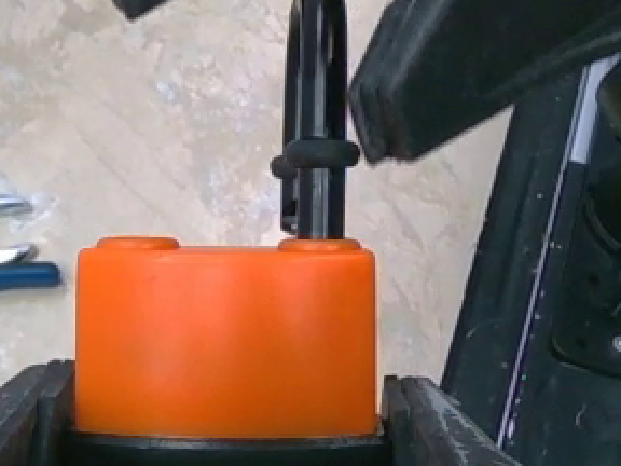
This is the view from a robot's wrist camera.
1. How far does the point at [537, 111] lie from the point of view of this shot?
approx. 58.7cm
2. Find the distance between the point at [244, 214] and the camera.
approx. 53.2cm
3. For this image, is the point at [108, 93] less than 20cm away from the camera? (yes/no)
no
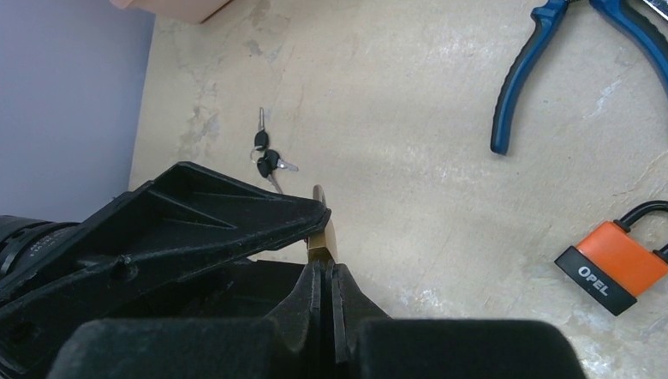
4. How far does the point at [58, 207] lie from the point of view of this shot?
approx. 62.8cm
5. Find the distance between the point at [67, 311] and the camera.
approx. 12.6cm
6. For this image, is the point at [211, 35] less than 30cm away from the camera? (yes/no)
no
